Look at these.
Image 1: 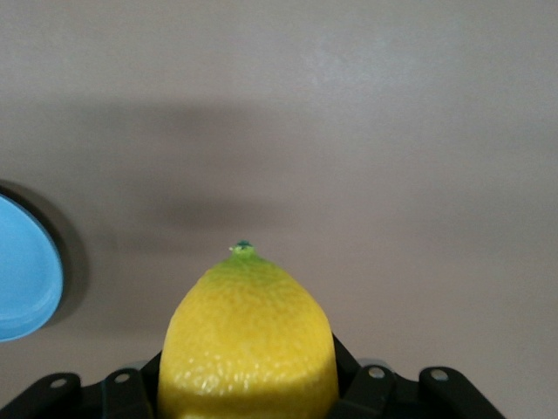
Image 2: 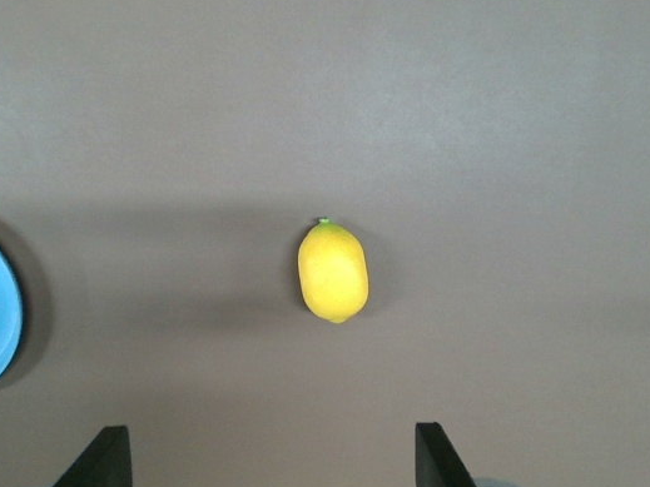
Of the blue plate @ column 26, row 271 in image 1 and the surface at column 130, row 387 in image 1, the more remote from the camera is the blue plate @ column 26, row 271 in image 1.
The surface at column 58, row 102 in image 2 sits 435 millimetres from the camera.
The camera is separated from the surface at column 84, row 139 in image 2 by 440 millimetres.
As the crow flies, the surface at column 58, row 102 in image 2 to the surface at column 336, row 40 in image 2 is 259 millimetres.
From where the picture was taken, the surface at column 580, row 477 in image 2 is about 491 millimetres away.
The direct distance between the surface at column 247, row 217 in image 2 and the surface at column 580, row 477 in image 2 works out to 423 millimetres.
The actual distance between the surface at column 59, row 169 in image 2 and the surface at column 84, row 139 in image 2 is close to 38 millimetres.
